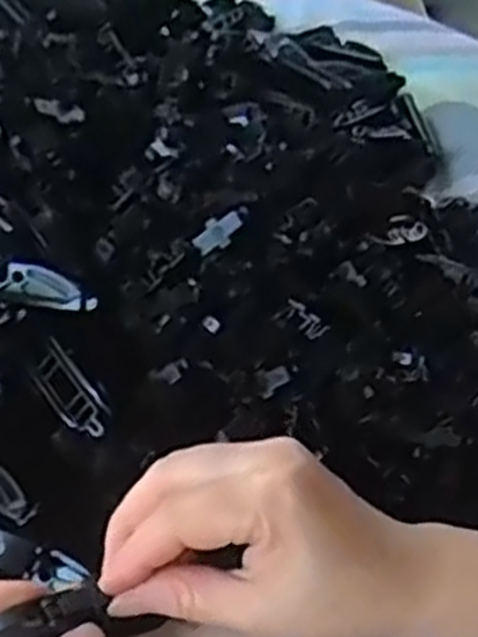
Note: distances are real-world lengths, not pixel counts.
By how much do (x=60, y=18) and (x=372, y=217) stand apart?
0.724ft

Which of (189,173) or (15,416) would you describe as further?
(189,173)

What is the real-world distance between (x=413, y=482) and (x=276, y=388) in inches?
3.17

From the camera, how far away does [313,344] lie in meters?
0.438

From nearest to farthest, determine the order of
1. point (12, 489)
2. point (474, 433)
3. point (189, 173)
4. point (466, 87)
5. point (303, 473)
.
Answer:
point (303, 473)
point (12, 489)
point (474, 433)
point (189, 173)
point (466, 87)

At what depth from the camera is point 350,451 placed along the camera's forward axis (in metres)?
0.423

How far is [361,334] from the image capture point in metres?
0.463

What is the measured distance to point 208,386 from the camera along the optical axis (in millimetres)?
434

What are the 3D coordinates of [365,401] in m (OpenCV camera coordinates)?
(0.061, 0.040, 0.439)

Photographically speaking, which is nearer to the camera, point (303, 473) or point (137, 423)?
point (303, 473)

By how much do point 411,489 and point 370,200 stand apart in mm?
189

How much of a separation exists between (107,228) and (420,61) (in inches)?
17.49

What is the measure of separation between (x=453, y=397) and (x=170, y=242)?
0.521ft

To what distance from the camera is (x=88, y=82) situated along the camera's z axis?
52.5cm

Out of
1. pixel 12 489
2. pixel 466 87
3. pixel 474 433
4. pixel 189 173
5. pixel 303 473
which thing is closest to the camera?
pixel 303 473

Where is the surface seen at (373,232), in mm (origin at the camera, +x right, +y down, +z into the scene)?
(74, -46, 513)

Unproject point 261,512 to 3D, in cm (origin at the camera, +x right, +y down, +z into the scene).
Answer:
(0.7, 6.3, 29.3)

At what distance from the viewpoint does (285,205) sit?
48.0cm

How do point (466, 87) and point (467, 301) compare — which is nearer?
point (467, 301)

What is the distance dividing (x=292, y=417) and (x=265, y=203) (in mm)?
111

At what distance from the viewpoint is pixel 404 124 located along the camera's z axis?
2.216ft

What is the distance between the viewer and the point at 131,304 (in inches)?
17.66

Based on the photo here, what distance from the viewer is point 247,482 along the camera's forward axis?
11.74 inches
